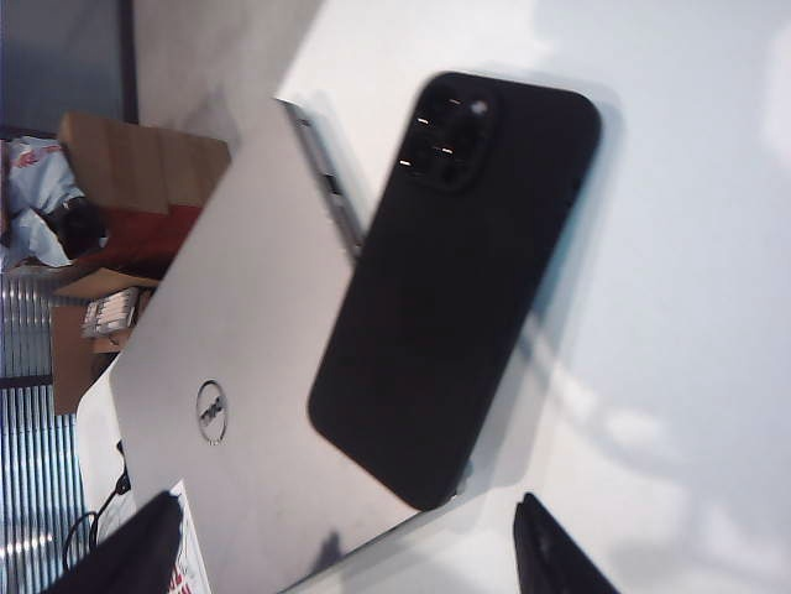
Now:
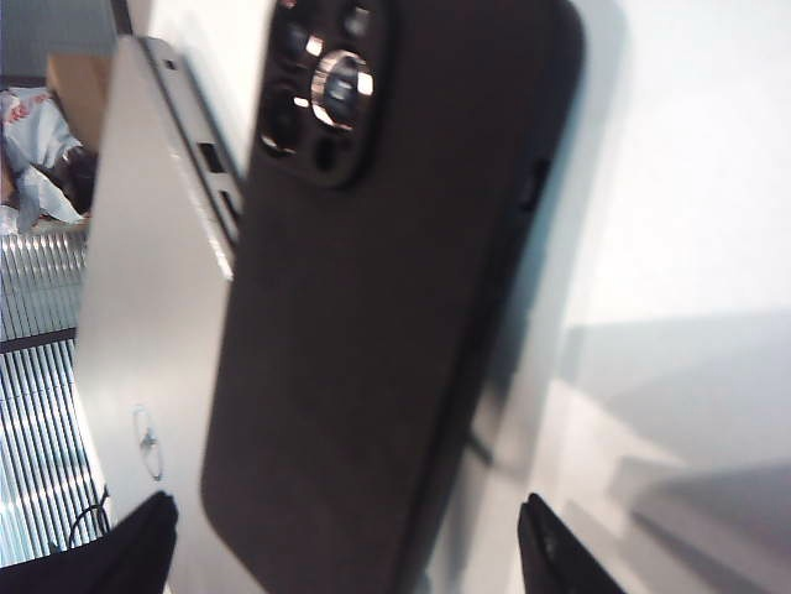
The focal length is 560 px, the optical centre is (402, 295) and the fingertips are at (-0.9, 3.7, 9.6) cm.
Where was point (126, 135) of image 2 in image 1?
[260, 166]
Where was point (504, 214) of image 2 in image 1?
[557, 205]
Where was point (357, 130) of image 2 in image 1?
[472, 161]
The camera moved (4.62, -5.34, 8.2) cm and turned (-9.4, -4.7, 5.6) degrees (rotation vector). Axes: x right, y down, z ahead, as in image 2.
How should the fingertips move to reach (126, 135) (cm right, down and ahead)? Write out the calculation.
Match in image 1: (260, 166)
Lens distortion: small
With the camera's turn undone = (260, 166) rotated by (9.4, 4.7, -5.6) degrees = (285, 81)
Parallax in x = 285 - 126 = 159 px
Pixels from centre = 285 - 402 = -117 px
Depth = (focal length * move right - pixels from centre * move ahead) / parallax = (560 * 4.62 - (-117) * 8.2) / 159 = (2587.2 - (-959.4)) / 159 = 3546.6 / 159 = 22.3 cm
Right of the camera = (x - centre x) * depth / focal length = (126 - 402) * 22.3 / 560 = -11.0 cm
Down from the camera = (y - centre y) * depth / focal length = (135 - 295) * 22.3 / 560 = -6.4 cm
Offset = (right, down, depth) - fingertips = (-11.0, -6.4, 22.3) - (-0.9, 3.7, 9.6) = (-10.1, -10.1, 12.7) cm
Between the fingers? no
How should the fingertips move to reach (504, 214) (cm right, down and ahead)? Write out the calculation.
Match in image 1: (557, 205)
Lens distortion: small
With the camera's turn undone = (557, 205) rotated by (9.4, 4.7, -5.6) degrees = (601, 85)
Parallax in y = 85 - 214 = -129 px
Pixels from centre = 85 - 295 = -210 px
Depth = (focal length * move down - pixels from centre * move ahead) / parallax = (560 * (-5.34) - (-210) * 8.2) / (-129) = (-2990.4 - (-1722)) / (-129) = -1268.4 / (-129) = 9.8 cm
Right of the camera = (x - centre x) * depth / focal length = (504 - 402) * 9.8 / 560 = 1.8 cm
Down from the camera = (y - centre y) * depth / focal length = (214 - 295) * 9.8 / 560 = -1.4 cm
Offset = (right, down, depth) - fingertips = (1.8, -1.4, 9.8) - (-0.9, 3.7, 9.6) = (2.7, -5.1, 0.2) cm
Between the fingers? no
